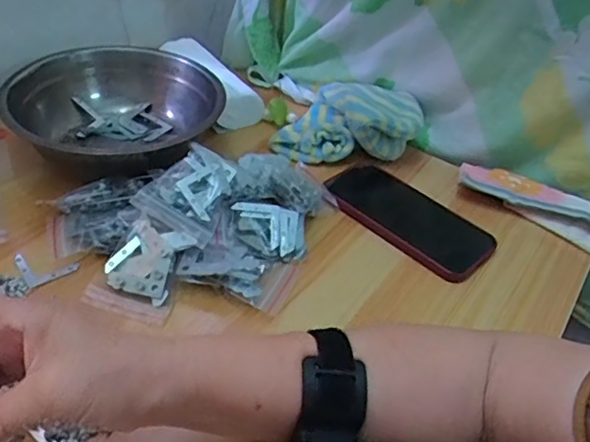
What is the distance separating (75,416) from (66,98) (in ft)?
1.45

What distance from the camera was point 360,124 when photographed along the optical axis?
570 mm

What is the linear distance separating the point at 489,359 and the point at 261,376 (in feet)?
0.44

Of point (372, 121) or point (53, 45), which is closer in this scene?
point (372, 121)

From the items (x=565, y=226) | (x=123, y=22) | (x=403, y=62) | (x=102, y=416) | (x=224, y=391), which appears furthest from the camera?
(x=123, y=22)

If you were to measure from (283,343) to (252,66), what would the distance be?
0.49 meters

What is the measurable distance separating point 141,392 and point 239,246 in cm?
20.8

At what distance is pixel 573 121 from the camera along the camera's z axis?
22.31 inches

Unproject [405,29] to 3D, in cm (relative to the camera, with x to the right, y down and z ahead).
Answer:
(11.9, -20.6, 59.6)

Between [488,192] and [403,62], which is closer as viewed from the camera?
[488,192]

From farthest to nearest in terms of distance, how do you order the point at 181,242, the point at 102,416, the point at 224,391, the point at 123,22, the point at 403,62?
the point at 123,22 > the point at 403,62 > the point at 181,242 > the point at 224,391 > the point at 102,416

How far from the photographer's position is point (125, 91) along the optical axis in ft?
2.09

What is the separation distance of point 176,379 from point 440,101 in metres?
0.47

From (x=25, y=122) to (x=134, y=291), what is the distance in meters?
0.22

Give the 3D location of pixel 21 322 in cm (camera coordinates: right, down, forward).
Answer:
(-13.3, 4.9, 26.1)

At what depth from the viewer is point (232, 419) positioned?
0.29 m

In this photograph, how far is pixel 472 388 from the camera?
1.037 feet

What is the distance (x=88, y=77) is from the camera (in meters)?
0.60

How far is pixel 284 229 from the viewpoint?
1.591 ft

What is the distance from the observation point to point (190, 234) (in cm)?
44.6

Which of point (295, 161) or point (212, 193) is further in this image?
point (295, 161)

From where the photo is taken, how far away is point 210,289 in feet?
1.45

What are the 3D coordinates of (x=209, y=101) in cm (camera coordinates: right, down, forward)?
(-9.4, -13.1, 59.5)
